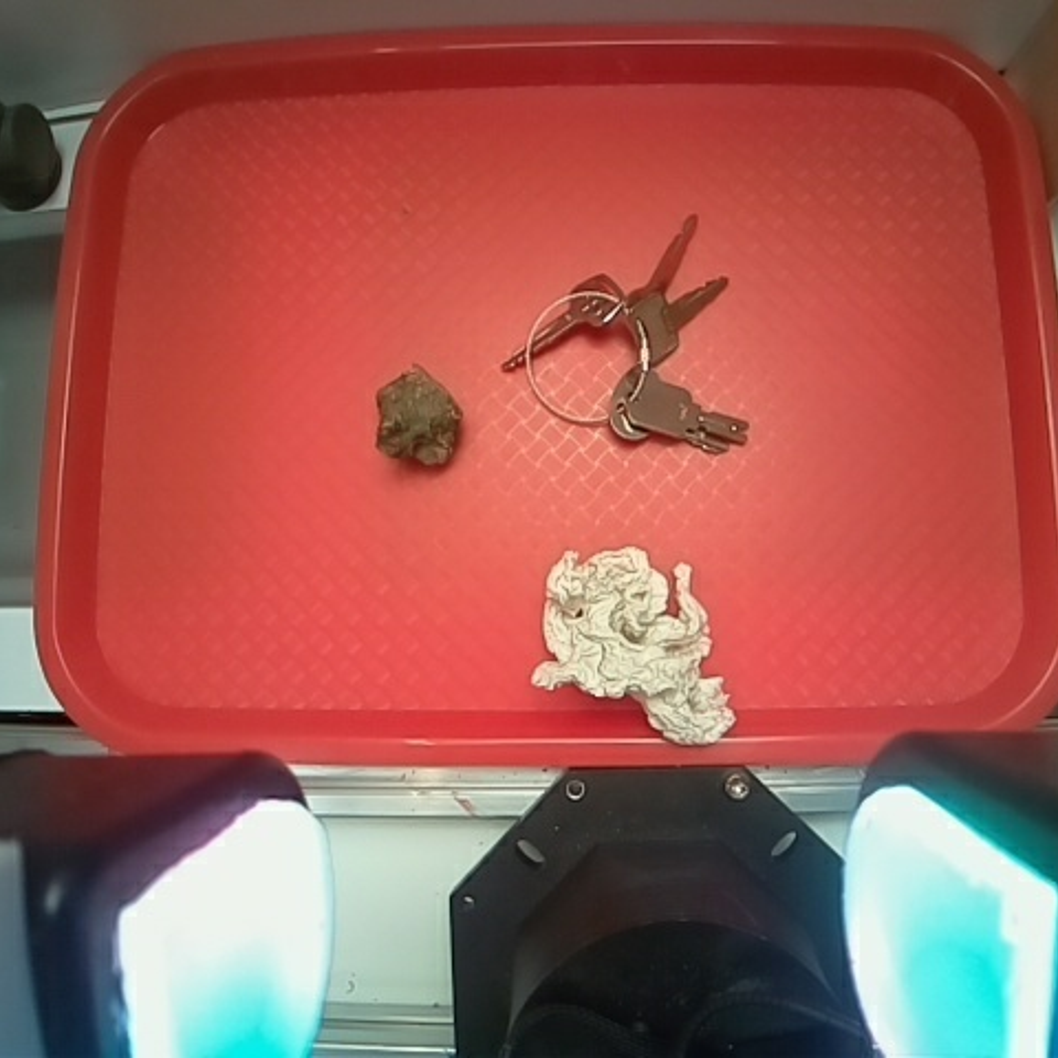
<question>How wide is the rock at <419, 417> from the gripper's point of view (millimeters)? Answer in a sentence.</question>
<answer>The rock at <419, 417> is roughly 31 millimeters across.</answer>
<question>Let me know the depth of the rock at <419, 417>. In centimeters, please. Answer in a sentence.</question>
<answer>The depth of the rock at <419, 417> is 27.1 centimeters.</answer>
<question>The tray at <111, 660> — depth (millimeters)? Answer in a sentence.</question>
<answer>The tray at <111, 660> is at a depth of 291 millimeters.</answer>
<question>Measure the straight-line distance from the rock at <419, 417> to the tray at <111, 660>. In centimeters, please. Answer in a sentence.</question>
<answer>Taking depth into account, the rock at <419, 417> and the tray at <111, 660> are 16.4 centimeters apart.</answer>
